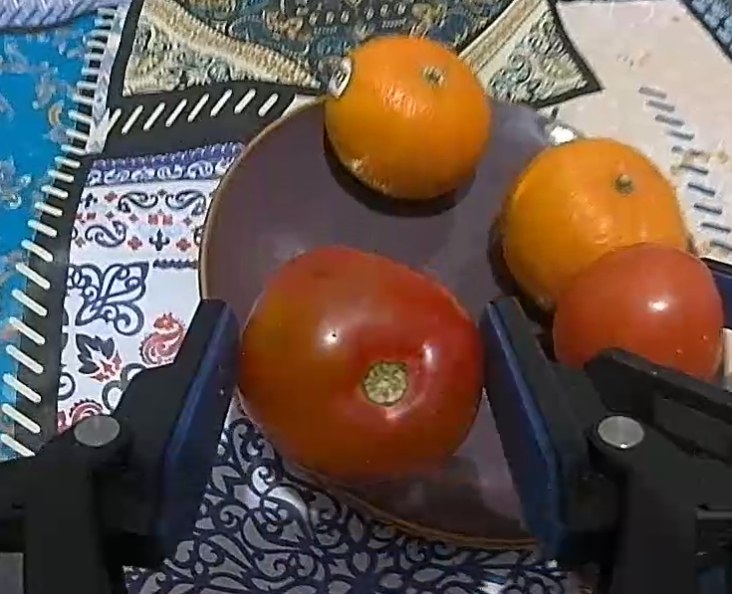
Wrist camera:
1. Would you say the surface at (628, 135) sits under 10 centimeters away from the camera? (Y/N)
N
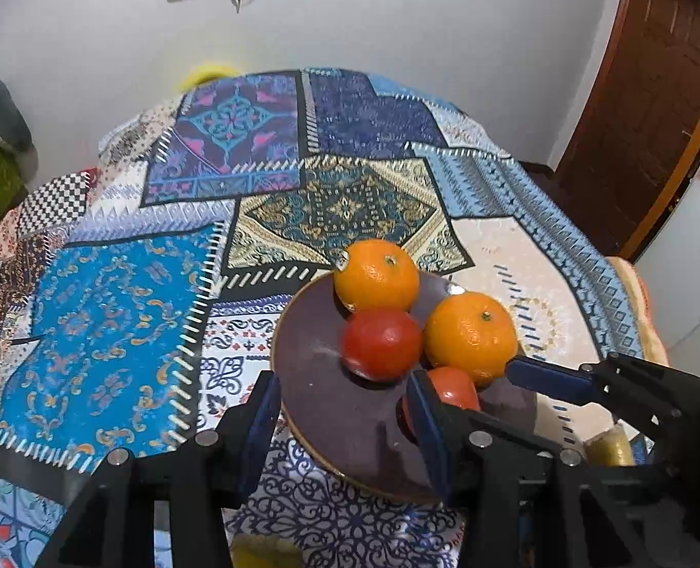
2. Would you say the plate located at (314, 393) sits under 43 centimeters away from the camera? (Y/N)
Y
